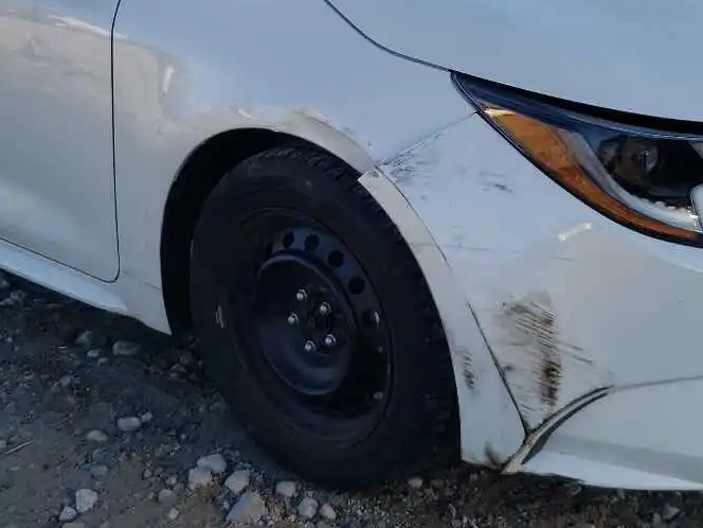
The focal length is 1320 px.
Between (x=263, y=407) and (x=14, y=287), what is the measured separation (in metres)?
1.46

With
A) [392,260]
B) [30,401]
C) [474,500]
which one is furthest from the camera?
[30,401]

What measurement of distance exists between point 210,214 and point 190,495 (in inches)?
25.1

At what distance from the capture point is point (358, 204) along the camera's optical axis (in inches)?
97.0

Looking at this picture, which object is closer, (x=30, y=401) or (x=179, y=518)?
(x=179, y=518)

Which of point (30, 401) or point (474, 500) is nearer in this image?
point (474, 500)

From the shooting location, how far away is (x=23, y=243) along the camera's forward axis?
3.30 m

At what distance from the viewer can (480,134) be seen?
91.2 inches

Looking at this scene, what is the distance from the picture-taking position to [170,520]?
9.46ft

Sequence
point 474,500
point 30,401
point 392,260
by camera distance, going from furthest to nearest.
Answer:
point 30,401 → point 474,500 → point 392,260

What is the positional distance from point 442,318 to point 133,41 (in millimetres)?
930

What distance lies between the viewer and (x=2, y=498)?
3007 mm

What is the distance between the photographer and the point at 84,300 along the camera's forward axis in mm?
3185

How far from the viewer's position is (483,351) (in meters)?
2.40

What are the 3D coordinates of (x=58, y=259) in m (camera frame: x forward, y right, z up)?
(3.22, -0.71, 0.01)

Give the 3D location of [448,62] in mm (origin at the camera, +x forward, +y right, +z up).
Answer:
(2376, 177, 367)

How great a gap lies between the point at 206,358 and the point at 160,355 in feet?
2.13

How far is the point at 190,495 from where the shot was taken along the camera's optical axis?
296cm

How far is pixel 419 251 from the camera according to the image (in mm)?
2388

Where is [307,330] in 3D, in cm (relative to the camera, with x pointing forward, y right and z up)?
(275, -9, -13)

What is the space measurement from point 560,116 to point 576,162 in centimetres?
9

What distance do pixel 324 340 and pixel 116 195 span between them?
603 millimetres

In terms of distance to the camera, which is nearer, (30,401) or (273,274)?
(273,274)
